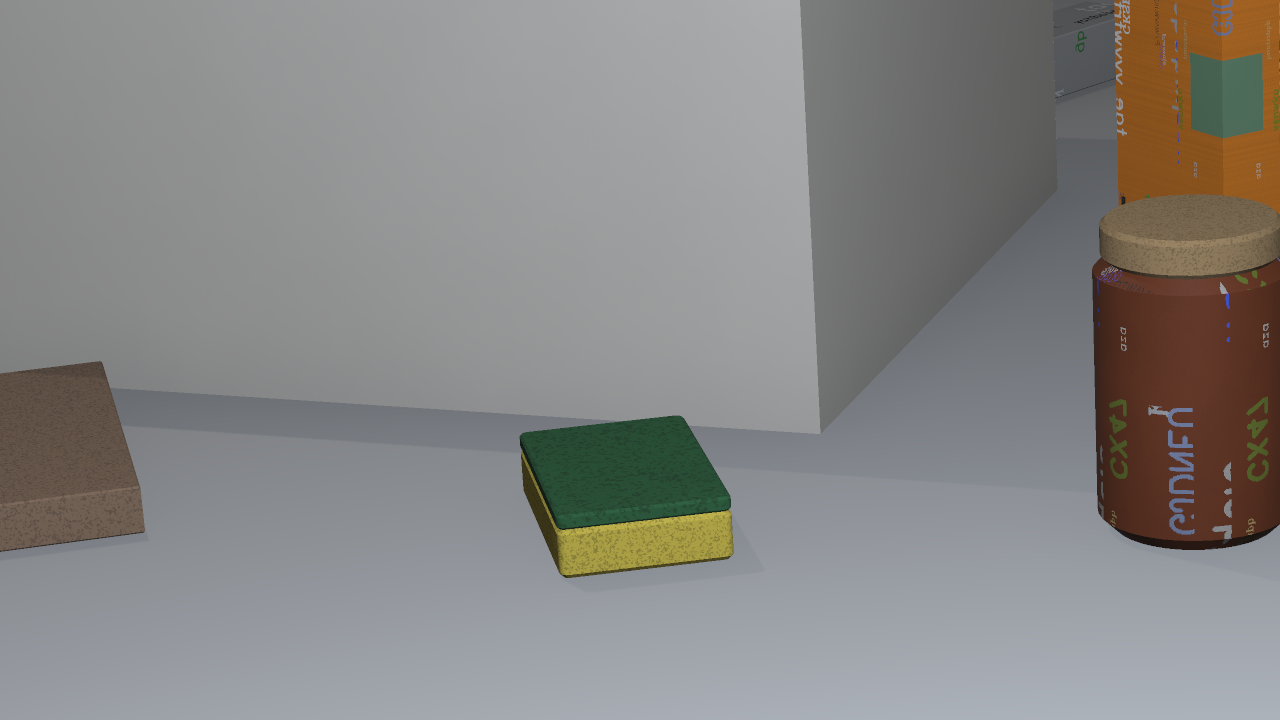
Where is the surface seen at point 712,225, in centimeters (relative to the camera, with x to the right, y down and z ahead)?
(3.1, -5.7, 153.6)

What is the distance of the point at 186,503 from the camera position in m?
1.511

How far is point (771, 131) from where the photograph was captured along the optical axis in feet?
4.963

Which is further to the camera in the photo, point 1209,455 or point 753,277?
point 753,277

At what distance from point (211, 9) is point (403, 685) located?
40.5 centimetres

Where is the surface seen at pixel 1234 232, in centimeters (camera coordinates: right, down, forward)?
(22.3, -4.8, 135.9)

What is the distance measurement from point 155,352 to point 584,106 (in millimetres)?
252

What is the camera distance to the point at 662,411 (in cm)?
157.1

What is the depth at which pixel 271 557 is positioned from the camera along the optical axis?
1444 millimetres

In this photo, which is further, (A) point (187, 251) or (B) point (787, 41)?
(A) point (187, 251)

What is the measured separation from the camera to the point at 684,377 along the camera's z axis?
1563 millimetres

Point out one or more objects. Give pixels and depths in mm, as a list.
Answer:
- jar [1188,370]: 1362 mm

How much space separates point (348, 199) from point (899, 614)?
375 mm

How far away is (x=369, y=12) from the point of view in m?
1.563

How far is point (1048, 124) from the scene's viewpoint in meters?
1.876

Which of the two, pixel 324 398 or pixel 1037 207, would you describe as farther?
pixel 1037 207

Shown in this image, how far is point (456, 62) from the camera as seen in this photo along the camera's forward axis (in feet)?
5.103

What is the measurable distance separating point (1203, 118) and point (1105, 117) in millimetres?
604
